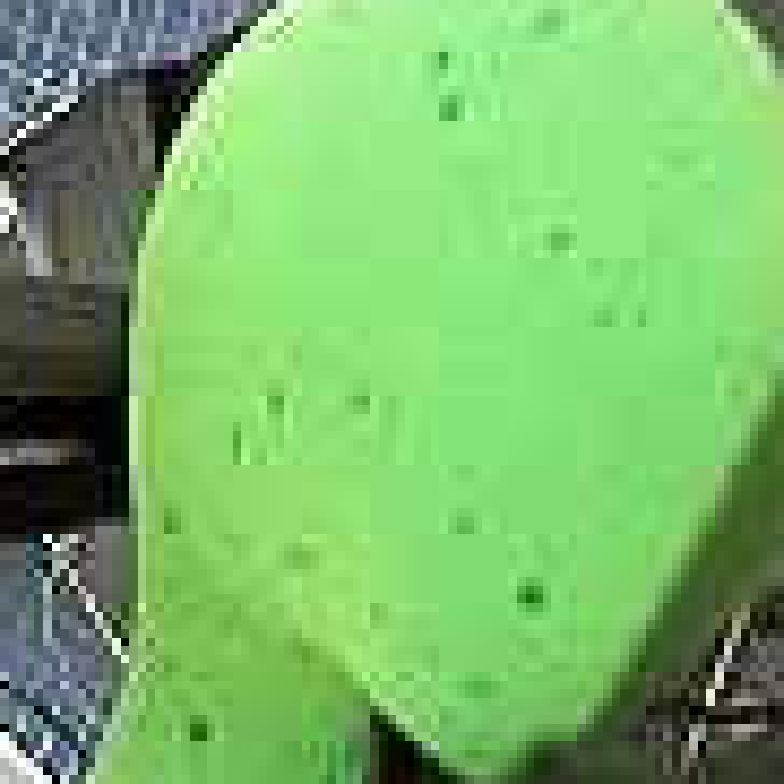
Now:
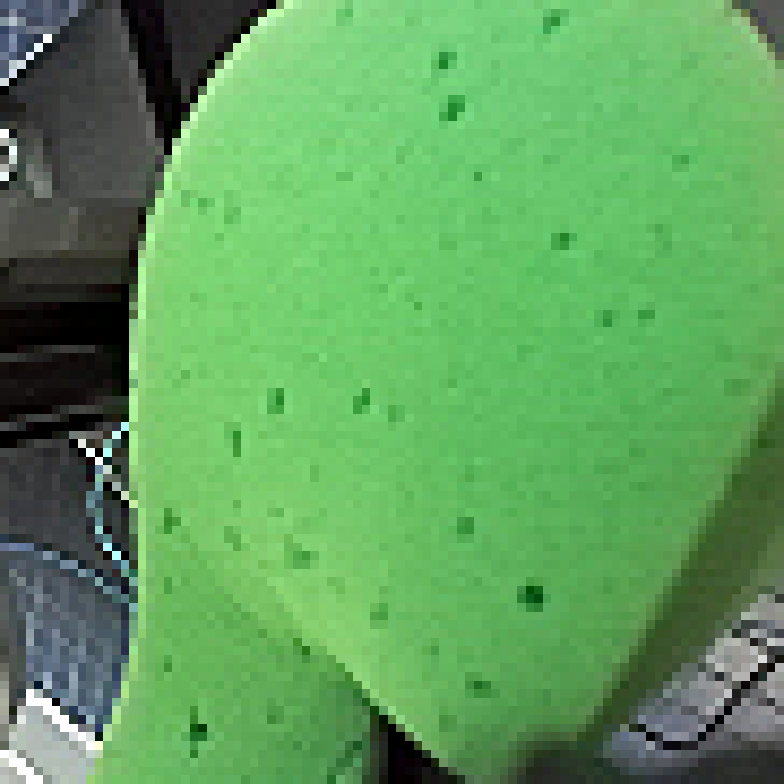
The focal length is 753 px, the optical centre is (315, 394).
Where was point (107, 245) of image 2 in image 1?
[97, 345]
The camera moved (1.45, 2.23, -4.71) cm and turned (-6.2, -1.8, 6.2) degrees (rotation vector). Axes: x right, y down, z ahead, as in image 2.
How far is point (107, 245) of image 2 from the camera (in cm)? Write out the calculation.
Same point in image 1: (97, 345)
Lens distortion: small
With the camera's turn undone = (97, 345) rotated by (6.2, 1.8, -6.2) degrees = (112, 286)
Disparity in y = 286 − 245 = 41 px
Pixels from centre = 286 − 394 = -108 px
Depth = (focal length × move down − pixels from centre × move ahead) ÷ disparity = (753 × 2.23 − (-108) × (-4.71)) ÷ 41 = (1679.19 − 508.68) ÷ 41 = 1170.51 ÷ 41 = 28.5 cm
